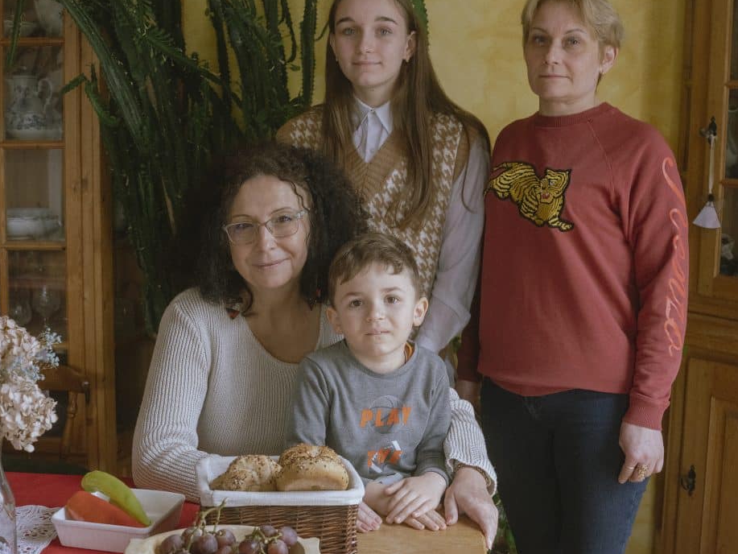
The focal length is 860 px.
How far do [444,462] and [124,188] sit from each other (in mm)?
1595

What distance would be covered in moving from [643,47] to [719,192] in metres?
0.59

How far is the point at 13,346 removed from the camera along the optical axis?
112cm

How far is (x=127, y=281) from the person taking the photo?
305cm

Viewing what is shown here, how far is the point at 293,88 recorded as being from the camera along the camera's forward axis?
3.01 m

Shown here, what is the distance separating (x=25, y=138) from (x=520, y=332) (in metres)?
1.90

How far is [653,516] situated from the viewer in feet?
10.1

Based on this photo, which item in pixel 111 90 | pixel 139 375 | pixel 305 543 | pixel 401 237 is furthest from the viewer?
pixel 139 375

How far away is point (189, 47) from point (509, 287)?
1.70m

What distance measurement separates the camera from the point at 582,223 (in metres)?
1.76

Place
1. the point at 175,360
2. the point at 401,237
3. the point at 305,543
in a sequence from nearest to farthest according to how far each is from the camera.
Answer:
the point at 305,543 → the point at 175,360 → the point at 401,237

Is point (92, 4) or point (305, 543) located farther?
point (92, 4)

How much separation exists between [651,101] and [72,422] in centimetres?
223

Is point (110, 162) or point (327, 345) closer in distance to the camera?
point (327, 345)

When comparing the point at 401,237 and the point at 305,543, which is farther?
the point at 401,237

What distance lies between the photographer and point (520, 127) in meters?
1.98

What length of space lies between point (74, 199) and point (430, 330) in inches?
57.6

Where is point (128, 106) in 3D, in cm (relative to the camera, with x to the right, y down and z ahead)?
(-70, -50, 252)

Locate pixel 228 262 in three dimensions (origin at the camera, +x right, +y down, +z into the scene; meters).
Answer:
(-0.29, -0.03, 1.77)

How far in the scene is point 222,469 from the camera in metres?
1.23

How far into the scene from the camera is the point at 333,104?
2.10 meters

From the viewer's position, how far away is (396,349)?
5.03ft

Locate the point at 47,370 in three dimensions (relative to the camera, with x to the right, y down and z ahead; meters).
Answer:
(-1.07, 0.31, 2.88)
